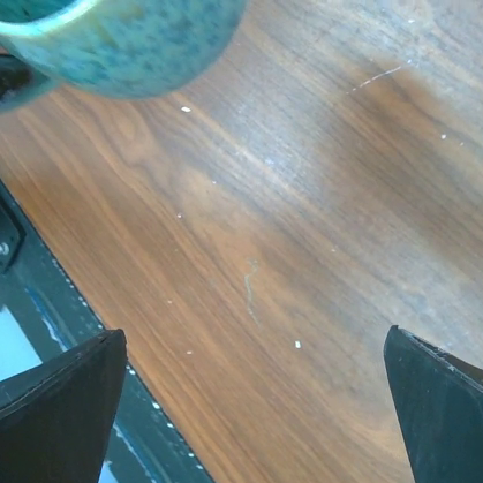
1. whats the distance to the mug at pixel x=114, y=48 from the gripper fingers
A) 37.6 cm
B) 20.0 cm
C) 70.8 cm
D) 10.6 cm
D)
